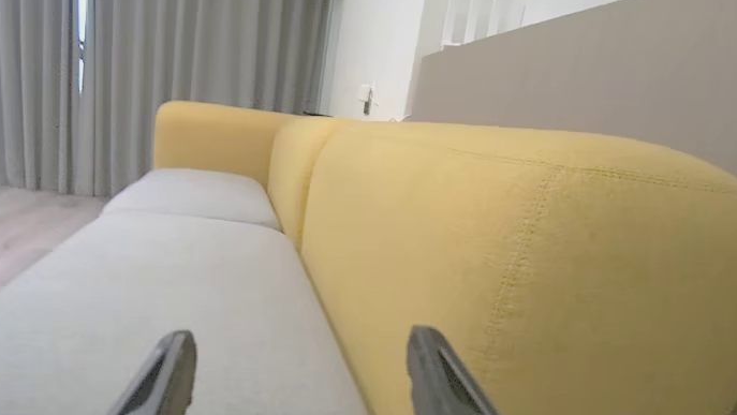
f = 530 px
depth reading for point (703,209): 0.497 m.
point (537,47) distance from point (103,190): 3.016 m.
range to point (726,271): 0.497 m.
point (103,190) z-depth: 3.325 m.
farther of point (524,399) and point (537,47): Point (537,47).
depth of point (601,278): 0.471 m.
